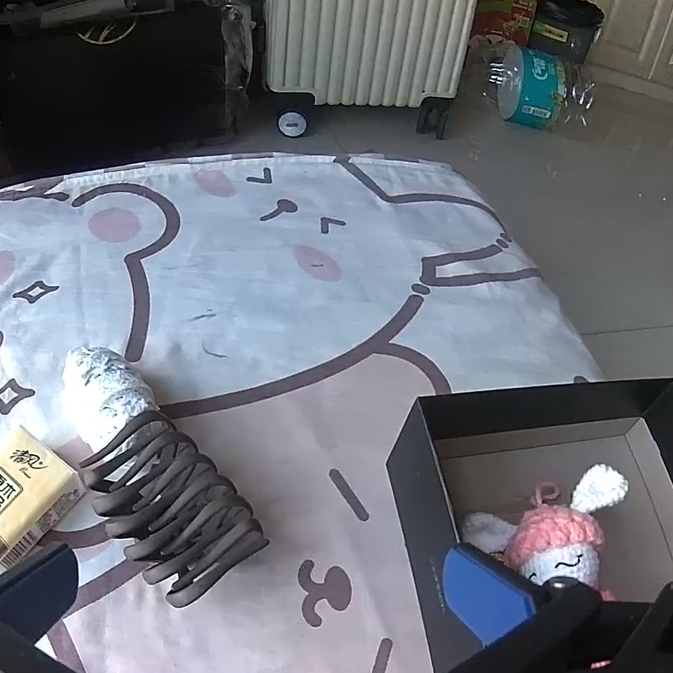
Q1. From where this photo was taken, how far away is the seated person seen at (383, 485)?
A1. This photo doesn't show any seated person.

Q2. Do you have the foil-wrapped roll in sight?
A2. Yes.

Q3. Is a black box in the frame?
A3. Yes.

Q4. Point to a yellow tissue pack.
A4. (10, 494)

